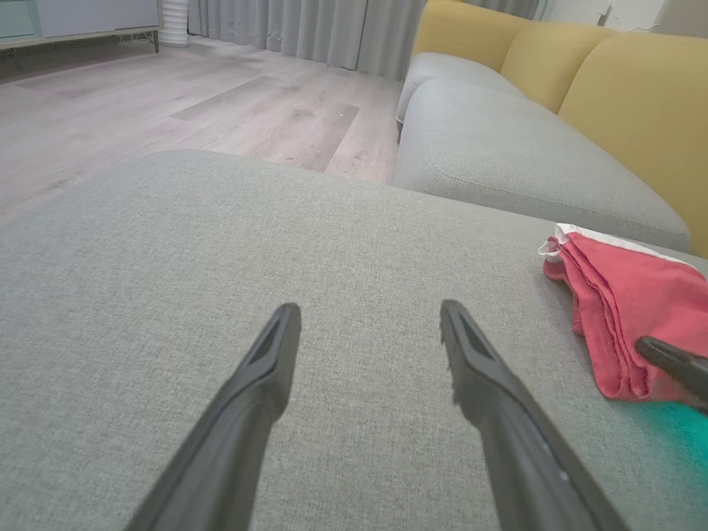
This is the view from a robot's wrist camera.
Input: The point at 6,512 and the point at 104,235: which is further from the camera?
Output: The point at 104,235, by depth.
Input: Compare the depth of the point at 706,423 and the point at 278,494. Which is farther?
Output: It's the point at 706,423.
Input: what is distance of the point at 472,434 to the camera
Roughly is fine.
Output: Its depth is about 19 cm.
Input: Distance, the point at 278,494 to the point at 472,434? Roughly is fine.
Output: Approximately 11 cm.
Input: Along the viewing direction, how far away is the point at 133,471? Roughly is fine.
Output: That's 16 cm.
